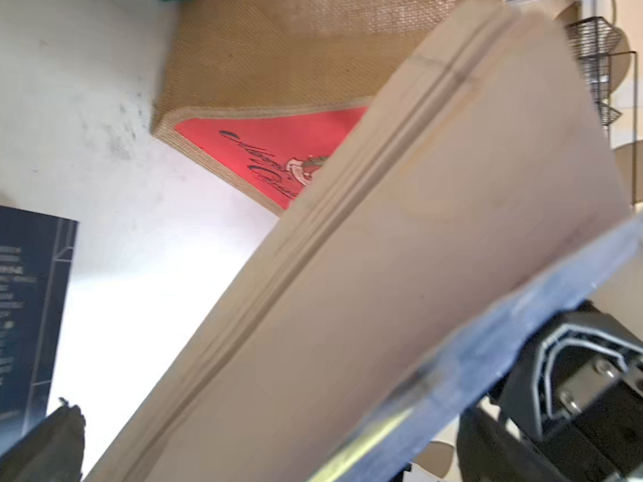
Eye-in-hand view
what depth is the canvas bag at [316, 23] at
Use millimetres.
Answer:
~278 mm
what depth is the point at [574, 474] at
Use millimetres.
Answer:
~211 mm
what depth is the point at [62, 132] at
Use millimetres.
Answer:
~210 mm
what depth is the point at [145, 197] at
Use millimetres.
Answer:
~278 mm
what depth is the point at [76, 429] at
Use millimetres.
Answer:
~88 mm
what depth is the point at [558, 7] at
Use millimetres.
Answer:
~740 mm
